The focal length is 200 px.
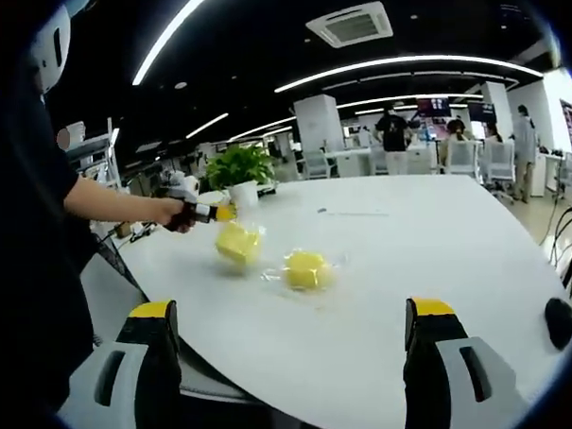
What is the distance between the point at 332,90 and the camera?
4970 millimetres

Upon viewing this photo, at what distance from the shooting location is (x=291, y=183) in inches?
53.89

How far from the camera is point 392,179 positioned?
940 millimetres

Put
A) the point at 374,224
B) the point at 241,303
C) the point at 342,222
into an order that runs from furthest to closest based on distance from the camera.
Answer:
the point at 342,222 → the point at 374,224 → the point at 241,303

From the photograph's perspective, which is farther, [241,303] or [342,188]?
[342,188]

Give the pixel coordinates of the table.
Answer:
[441, 247]

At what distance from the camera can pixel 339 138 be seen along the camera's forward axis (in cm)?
551.8

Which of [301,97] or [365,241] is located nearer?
[365,241]

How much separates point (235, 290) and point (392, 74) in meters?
5.744

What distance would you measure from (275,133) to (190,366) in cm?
599.9

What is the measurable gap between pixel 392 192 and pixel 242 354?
2.552ft

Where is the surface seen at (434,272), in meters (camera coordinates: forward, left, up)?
(0.270, -0.260, -0.103)

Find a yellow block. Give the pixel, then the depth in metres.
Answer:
(237, 243), 0.429 metres

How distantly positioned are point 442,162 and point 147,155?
266.23 inches

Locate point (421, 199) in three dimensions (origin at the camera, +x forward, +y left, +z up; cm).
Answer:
(59.0, -47.7, 5.2)

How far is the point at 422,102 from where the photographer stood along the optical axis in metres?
2.275

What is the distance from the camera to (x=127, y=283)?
374mm

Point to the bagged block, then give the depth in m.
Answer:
(305, 269), 0.331 m

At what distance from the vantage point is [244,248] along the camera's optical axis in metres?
0.422

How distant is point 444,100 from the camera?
2.028 m
